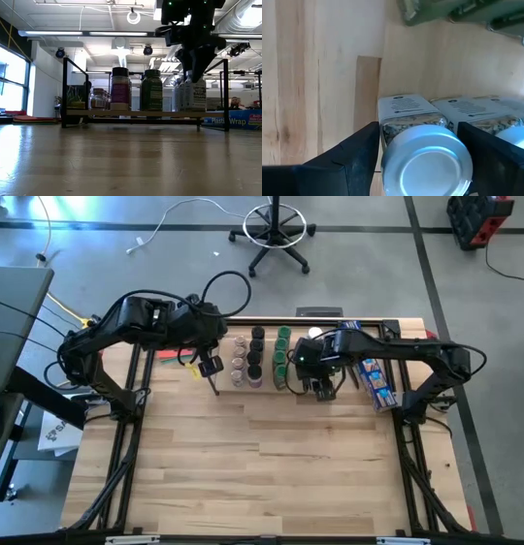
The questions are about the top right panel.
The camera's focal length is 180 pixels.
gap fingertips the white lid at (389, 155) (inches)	1.4
